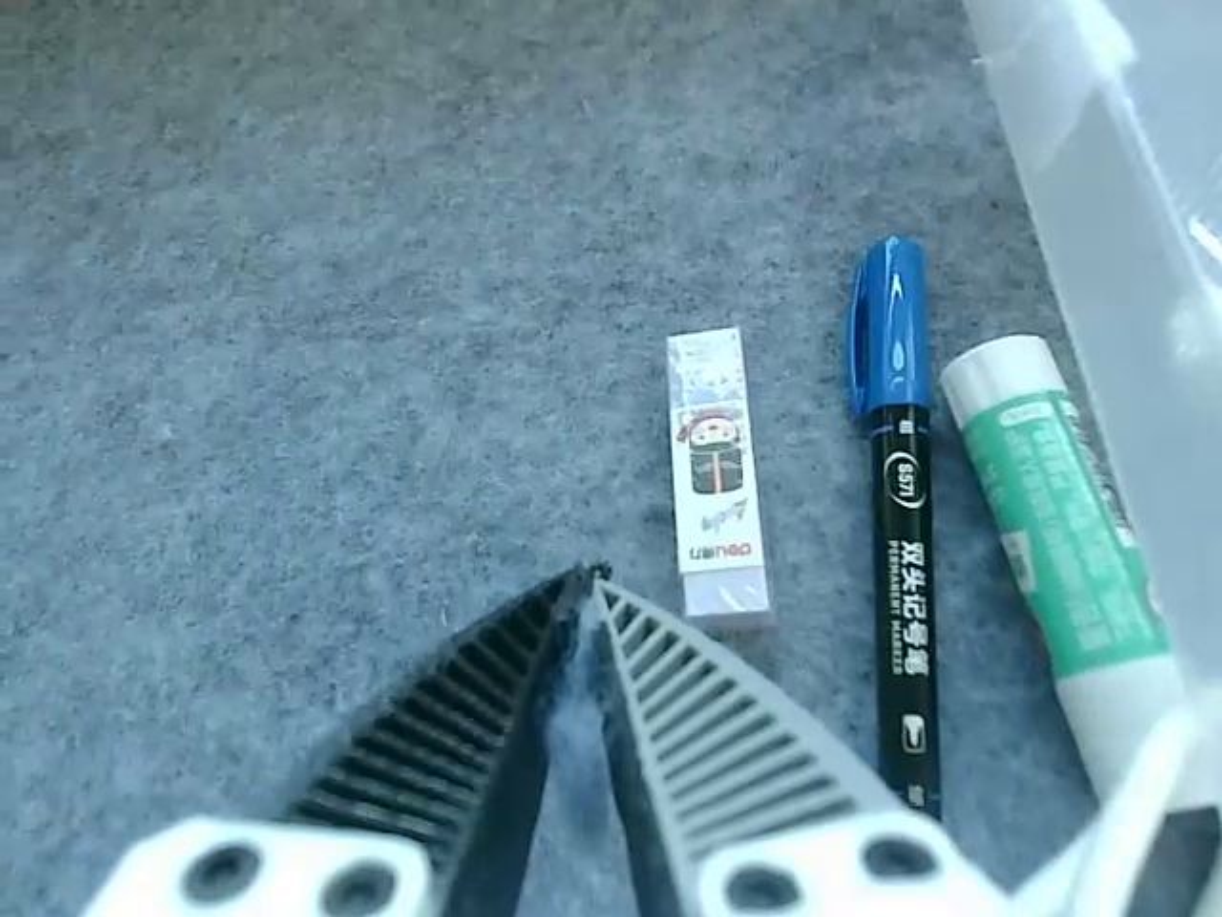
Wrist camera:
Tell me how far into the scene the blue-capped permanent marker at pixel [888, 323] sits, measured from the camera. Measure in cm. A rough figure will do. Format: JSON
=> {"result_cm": 18}
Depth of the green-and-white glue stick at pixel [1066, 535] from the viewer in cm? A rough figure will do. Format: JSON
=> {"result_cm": 15}
